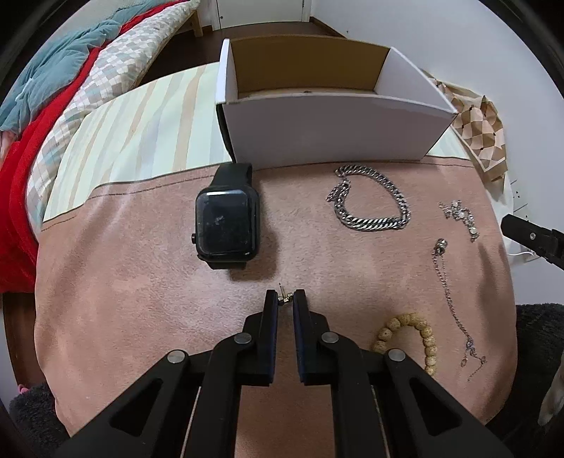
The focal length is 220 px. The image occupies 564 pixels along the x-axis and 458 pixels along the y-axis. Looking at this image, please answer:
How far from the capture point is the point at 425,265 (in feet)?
0.471

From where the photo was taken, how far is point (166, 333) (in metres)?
0.124

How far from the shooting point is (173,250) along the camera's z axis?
0.143 meters

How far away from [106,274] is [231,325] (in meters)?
0.116

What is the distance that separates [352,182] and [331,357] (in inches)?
5.29

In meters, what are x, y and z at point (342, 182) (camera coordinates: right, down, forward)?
(0.046, -0.045, 0.163)

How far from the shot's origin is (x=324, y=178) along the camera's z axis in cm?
16.4

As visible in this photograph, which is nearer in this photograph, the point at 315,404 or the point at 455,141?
the point at 315,404

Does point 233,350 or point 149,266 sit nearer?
point 233,350

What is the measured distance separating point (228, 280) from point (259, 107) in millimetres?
109

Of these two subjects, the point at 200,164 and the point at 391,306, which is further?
the point at 200,164

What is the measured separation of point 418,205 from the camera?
160mm

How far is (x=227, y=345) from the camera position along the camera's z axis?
74mm

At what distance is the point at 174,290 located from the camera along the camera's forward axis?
13.4cm

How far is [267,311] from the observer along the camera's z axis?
0.330ft

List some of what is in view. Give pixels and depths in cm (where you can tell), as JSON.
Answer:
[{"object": "beaded bracelet", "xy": [409, 338]}, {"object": "white cardboard box", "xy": [331, 130], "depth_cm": 13.1}, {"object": "small gold earring", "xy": [283, 297], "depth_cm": 13.5}, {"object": "thin chain", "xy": [451, 299]}, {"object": "silver charm bracelet", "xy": [460, 217]}, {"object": "pink blanket", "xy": [141, 282], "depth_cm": 13.5}]

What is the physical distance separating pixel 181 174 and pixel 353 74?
0.214 meters

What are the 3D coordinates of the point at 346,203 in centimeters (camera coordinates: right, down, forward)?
(4.8, -2.7, 15.7)
